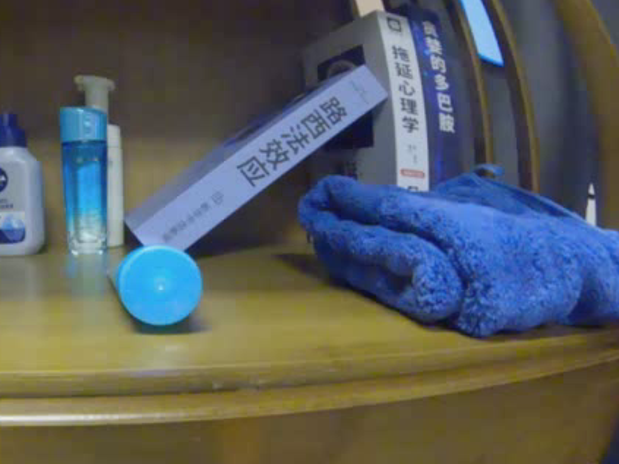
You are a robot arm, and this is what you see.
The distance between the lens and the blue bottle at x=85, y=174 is 37.2 cm.
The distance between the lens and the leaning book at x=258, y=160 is 34.0 cm.
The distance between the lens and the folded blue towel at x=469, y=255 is 19.5 cm.
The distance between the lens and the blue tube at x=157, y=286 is 16.7 cm.
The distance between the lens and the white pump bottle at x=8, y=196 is 33.1 cm.
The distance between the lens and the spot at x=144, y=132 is 46.5 cm.
